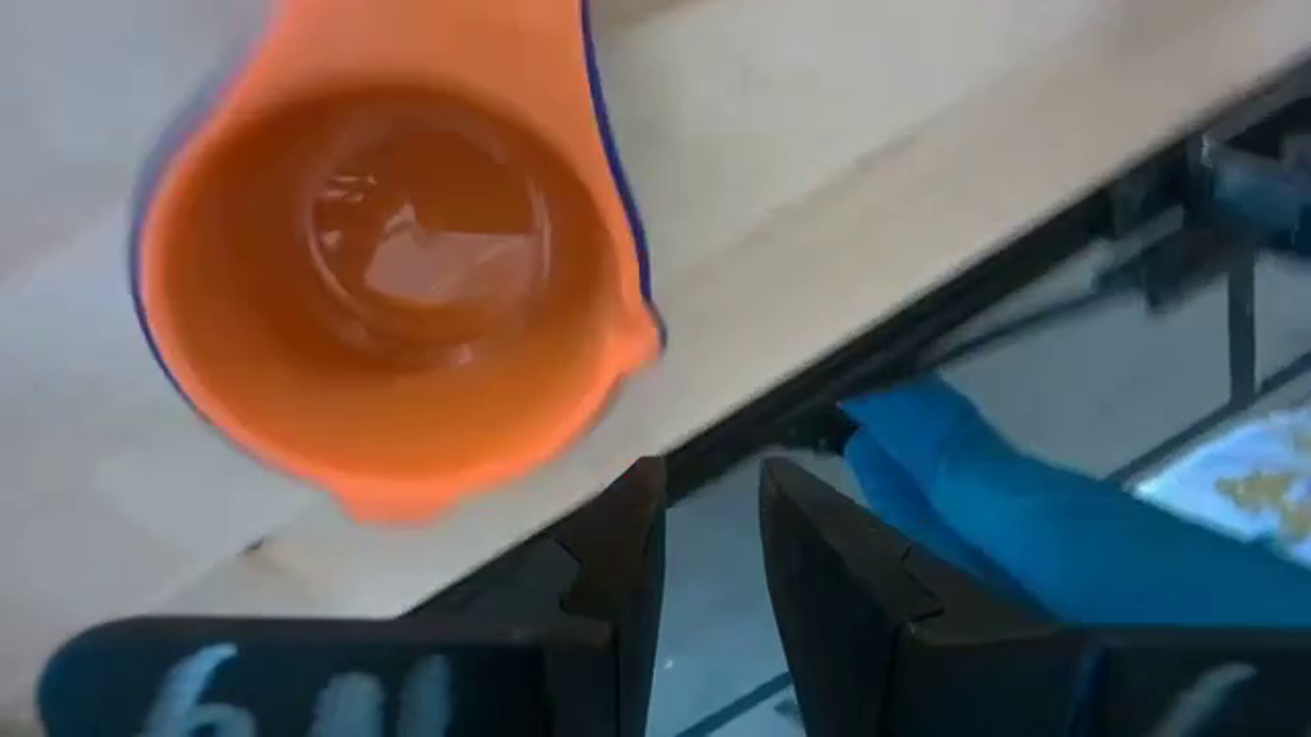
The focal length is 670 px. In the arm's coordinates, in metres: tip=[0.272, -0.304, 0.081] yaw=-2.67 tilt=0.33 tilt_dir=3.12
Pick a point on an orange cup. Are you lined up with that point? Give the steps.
Orange cup: at (379, 246)
Going straight down, the gripper lands at: (602, 293)
Offset right in the picture ~ -0.055 m
Offset up in the picture ~ 0.020 m
Picture right, in the arm's axes = (cos(yaw), sin(yaw)) = (cos(-2.67), sin(-2.67)) = (-0.891, -0.454)
Picture up, in the arm's axes = (-sin(yaw), cos(yaw)) = (0.454, -0.891)
Move = offset right * picture right + offset up * picture up = -0.055 * (-0.891, -0.454) + 0.020 * (0.454, -0.891) = (0.058, 0.007) m
Goal = tip + move = (0.272, -0.304) + (0.058, 0.007) = (0.330, -0.297) m
Length of the move = sqrt(0.058**2 + 0.007**2) = 0.058 m
Lined up (within 0.02 m)? 0.058 >= 0.02, so no
